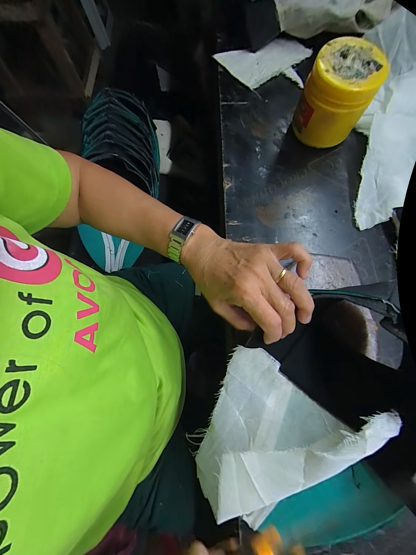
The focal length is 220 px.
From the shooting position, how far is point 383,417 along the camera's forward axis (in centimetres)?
18.2

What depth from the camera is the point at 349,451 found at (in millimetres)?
176

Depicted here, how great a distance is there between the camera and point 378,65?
0.27 m

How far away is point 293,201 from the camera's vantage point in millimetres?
338

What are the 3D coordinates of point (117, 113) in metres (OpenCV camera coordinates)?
(-0.218, -0.398, 0.528)

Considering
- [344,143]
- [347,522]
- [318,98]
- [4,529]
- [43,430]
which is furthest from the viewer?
[344,143]

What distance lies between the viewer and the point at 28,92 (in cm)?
126.1

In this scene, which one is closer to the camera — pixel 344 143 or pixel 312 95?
pixel 312 95

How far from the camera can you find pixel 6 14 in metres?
0.98

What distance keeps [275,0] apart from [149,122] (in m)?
0.36

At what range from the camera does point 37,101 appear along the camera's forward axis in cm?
128.9

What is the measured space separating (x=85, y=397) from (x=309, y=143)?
0.43 metres

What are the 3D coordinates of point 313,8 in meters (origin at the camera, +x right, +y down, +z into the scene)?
(0.166, -0.423, 0.344)

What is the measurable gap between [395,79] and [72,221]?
0.56 metres

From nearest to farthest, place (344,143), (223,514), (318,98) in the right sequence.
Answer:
(223,514)
(318,98)
(344,143)

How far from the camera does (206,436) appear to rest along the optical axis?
0.25 m

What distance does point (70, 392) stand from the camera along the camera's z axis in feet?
0.57

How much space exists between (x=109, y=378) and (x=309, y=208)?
0.34 meters

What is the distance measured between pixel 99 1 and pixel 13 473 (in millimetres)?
2855

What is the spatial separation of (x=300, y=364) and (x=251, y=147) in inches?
13.36

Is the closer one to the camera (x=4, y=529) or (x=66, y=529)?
(x=4, y=529)

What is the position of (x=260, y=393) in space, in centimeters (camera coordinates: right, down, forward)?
(5.9, 13.0, 24.6)

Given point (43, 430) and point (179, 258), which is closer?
point (43, 430)
